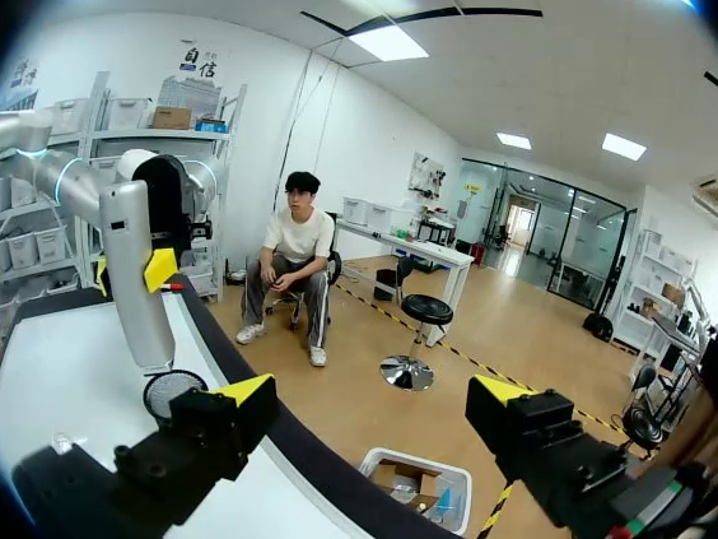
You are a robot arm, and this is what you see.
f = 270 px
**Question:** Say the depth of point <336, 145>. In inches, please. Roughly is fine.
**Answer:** 120 in

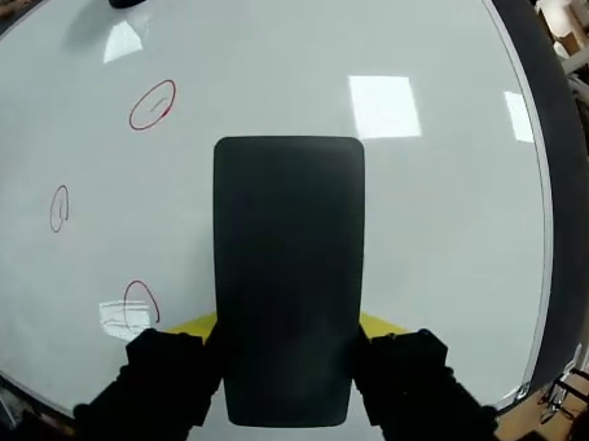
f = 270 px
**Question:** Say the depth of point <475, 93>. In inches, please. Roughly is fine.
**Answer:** 7 in

